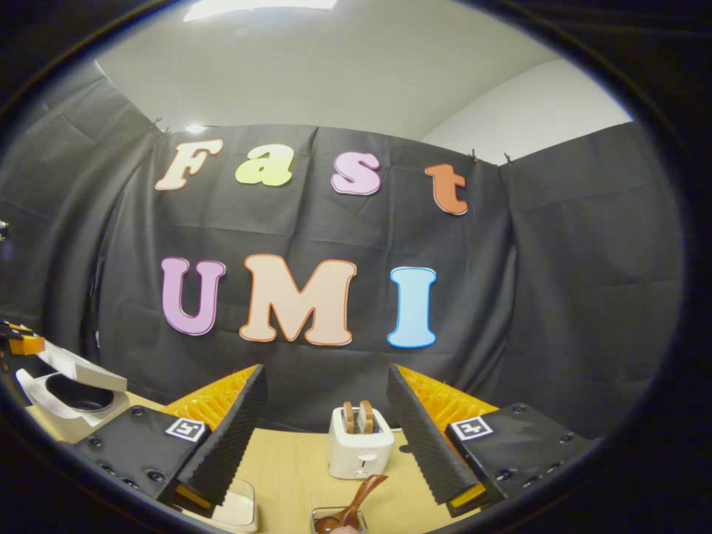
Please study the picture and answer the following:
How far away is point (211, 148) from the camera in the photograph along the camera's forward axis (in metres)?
0.763

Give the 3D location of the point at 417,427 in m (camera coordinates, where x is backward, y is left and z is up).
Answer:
(-0.084, -0.031, -0.084)

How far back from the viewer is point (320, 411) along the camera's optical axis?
660 millimetres

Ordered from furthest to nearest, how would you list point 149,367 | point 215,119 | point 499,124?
point 215,119, point 499,124, point 149,367

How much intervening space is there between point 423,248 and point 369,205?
257 millimetres

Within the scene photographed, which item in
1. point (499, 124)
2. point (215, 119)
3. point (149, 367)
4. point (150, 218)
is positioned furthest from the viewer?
point (215, 119)

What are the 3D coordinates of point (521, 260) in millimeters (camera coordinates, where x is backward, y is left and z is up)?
(-784, -667, 33)

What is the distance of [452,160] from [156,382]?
1.620 m

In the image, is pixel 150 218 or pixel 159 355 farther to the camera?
pixel 150 218

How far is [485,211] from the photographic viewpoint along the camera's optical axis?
0.870 metres

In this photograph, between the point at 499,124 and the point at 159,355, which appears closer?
the point at 159,355

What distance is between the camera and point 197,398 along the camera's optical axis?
81 millimetres

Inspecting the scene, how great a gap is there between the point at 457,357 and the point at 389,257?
1.572 feet

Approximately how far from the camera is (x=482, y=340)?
2.498 ft

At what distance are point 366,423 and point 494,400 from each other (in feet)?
2.078

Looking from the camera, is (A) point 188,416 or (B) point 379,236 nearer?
(A) point 188,416

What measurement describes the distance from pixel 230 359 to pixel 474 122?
2.257m

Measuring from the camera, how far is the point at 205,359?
616 millimetres

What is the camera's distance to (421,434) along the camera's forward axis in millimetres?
76

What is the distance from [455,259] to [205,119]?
8.551 ft

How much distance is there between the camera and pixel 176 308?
0.627 metres

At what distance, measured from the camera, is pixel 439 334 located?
0.765 metres

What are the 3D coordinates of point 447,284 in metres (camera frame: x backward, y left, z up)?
(-0.806, -0.330, -0.069)
